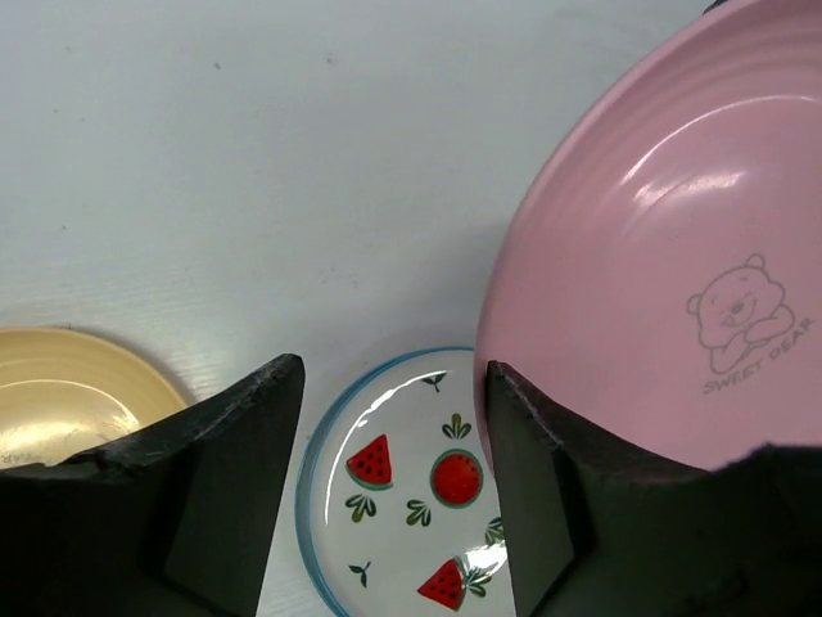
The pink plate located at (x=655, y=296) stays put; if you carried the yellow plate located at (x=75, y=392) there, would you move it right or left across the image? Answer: right
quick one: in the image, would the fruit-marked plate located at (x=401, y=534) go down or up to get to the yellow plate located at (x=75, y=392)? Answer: up
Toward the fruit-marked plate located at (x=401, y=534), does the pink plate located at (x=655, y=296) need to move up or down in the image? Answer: down
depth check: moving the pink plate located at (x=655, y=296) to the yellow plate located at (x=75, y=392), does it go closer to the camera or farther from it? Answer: farther
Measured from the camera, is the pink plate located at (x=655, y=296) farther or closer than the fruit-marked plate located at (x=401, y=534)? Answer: closer
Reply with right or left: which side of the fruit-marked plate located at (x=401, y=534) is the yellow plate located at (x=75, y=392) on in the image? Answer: left
